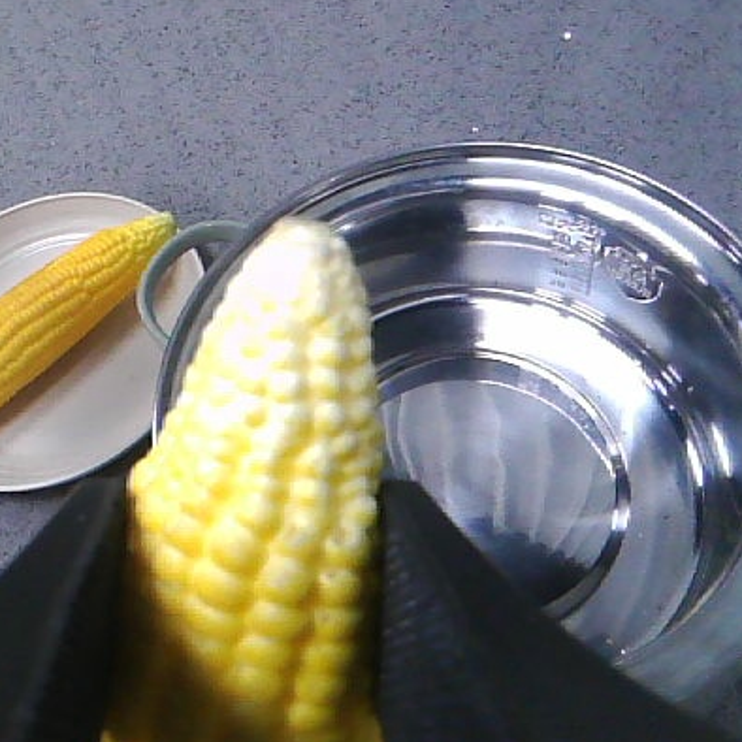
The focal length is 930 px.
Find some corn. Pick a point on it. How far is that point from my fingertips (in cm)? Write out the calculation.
Where the fingertips would meet: at (254, 546), depth ≈ 12.0 cm
Corn: at (243, 675), depth ≈ 10.6 cm
Forward = object depth - fingertip depth = 10.6 - 12.0 = -1.4 cm
Right of the fingertips ≈ -0.1 cm
Down from the fingertips ≈ 1.1 cm
Total distance = sqrt(forward^2 + right^2 + down^2) = sqrt((-1.4)^2 + (-0.1)^2 + 1.1^2) = 1.8 cm
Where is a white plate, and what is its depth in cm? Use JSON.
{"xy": [89, 407], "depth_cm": 48.7}
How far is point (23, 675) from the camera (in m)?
0.073
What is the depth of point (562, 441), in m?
0.410
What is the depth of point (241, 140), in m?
0.612
